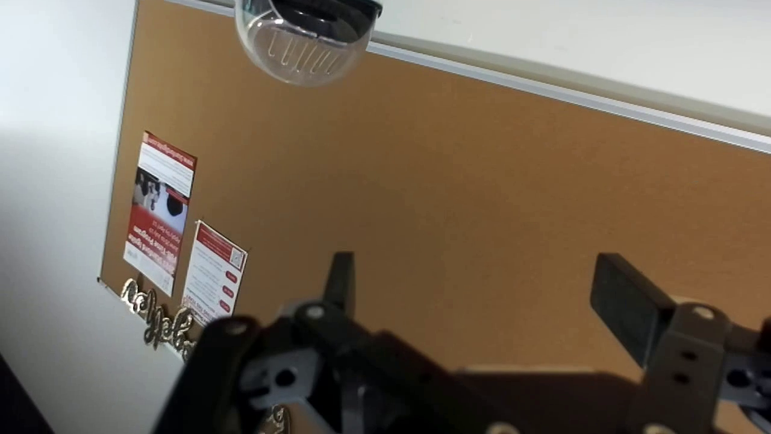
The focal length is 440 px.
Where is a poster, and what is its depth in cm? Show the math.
Pixel: (167, 164)
Edge pixels: (146, 276), (169, 145)
Size in pixels = √((169 − 146)² + (276 − 145)²) = 133 px
Physical size ≈ 41.7 cm
Distance from the camera = focal length × physical size / size in pixels = 440 × 41.7 / 133 = 138.0 cm
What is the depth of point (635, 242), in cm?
66.0
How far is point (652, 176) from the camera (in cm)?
64.4
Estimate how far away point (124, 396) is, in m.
1.469
